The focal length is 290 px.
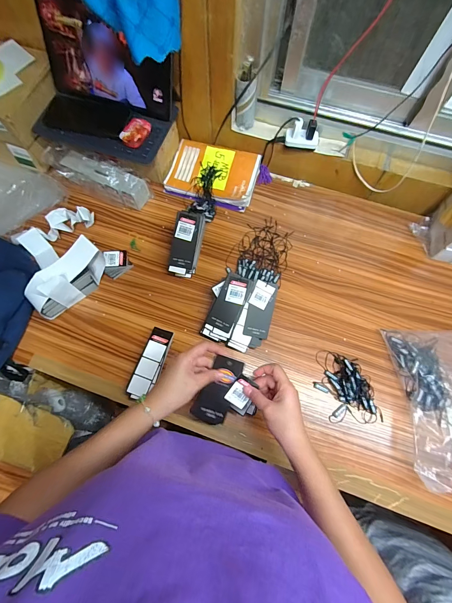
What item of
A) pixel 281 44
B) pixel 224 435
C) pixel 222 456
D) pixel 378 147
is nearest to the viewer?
pixel 222 456

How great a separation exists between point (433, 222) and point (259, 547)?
72.5 centimetres

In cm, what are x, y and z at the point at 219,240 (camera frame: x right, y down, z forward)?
(-1.4, -13.8, 65.2)

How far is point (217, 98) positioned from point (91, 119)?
1.051ft

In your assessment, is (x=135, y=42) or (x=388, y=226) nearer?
(x=135, y=42)

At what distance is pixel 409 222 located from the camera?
66.7cm

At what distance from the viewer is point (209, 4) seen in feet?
1.544

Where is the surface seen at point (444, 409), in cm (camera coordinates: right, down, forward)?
(40.2, 19.8, 53.0)

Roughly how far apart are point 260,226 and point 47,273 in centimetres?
44.7

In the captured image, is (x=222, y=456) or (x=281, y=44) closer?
(x=222, y=456)

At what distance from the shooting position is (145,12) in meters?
0.401

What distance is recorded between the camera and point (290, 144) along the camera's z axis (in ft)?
2.110

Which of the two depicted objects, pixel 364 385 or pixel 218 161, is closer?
pixel 364 385

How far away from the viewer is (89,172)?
2.108ft

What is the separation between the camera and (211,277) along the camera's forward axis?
0.622 m

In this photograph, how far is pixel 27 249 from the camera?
62.2 centimetres

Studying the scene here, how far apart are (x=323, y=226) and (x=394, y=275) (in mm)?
190

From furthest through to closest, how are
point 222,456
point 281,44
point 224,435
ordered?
point 281,44 > point 224,435 > point 222,456

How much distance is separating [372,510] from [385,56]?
129.4 cm

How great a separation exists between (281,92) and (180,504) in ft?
2.490

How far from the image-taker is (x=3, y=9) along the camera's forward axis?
0.612 metres

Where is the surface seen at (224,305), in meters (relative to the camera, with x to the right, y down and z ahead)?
(-0.003, 0.008, 0.555)

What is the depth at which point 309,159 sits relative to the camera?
0.676 meters
